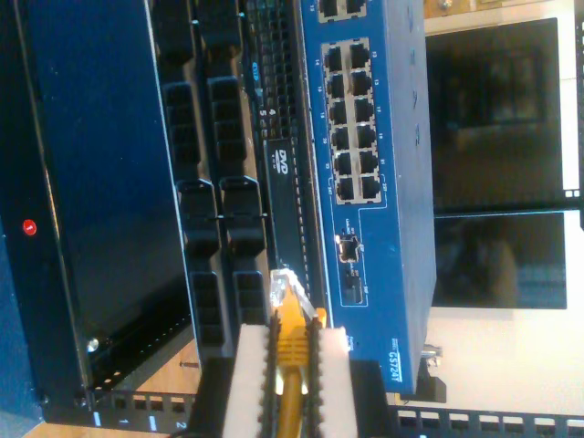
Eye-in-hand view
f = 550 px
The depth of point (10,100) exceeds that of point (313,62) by 5.4 centimetres.
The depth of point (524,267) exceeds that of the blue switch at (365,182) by 242.2 centimetres.
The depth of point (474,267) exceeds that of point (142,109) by 225.7 centimetres.
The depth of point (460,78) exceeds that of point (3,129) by 227.1 centimetres.
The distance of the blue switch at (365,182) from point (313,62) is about 7.1 centimetres.
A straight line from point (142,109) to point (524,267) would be 254.3 centimetres long.
